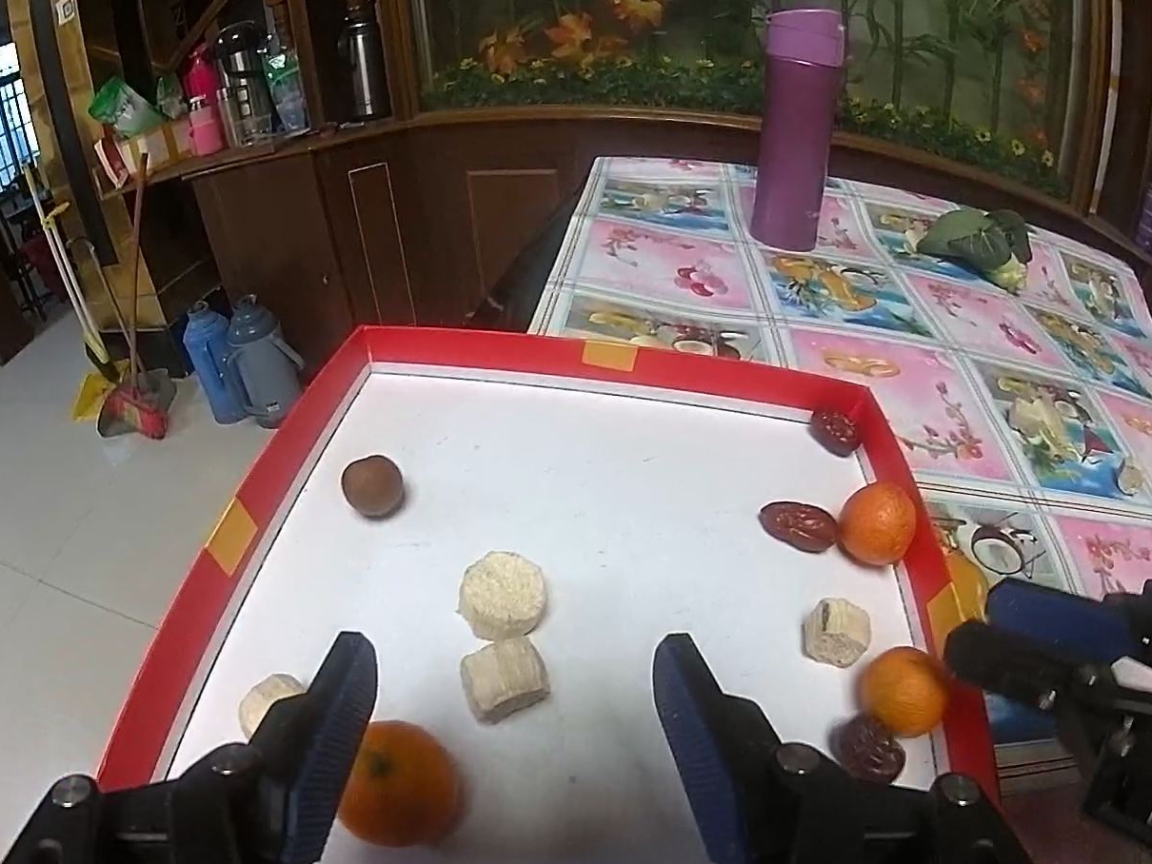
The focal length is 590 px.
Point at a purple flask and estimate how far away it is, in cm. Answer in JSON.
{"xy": [794, 124], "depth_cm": 37.0}
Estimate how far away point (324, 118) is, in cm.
122.6
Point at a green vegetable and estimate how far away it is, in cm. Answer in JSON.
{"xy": [983, 243], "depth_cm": 40.4}
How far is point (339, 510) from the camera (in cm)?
23.2
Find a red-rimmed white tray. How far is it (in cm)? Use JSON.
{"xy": [292, 457], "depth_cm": 23.4}
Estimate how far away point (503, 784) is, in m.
0.155
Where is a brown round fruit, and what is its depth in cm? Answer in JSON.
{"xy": [372, 485], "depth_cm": 21.6}
